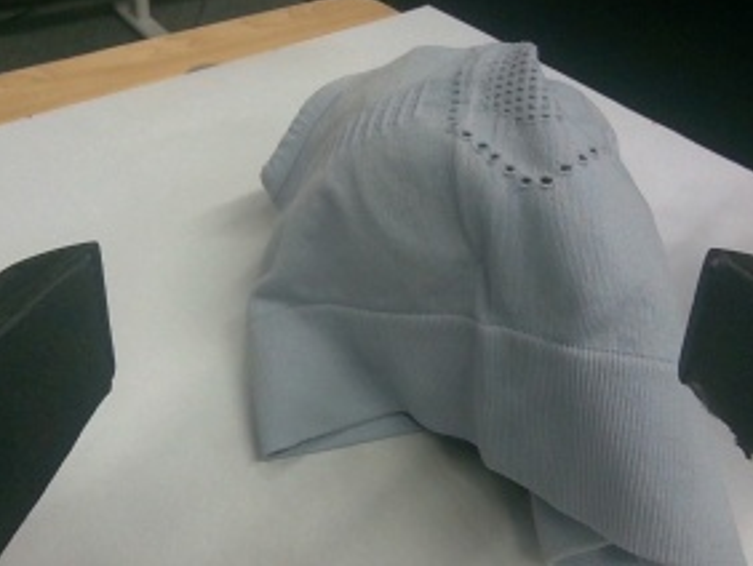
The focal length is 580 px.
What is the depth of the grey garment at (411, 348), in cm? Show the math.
True size ≈ 15.9 cm
Edge pixels: (252, 389), (669, 283)
Size in pixels = sqrt((669 - 252)^2 + (389 - 283)^2) = 430 px
Depth = focal length * true size / size in pixels = 580 * 15.9 / 430 = 21.4 cm
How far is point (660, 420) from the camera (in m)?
0.167
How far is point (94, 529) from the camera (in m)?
0.205
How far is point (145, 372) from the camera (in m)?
0.253
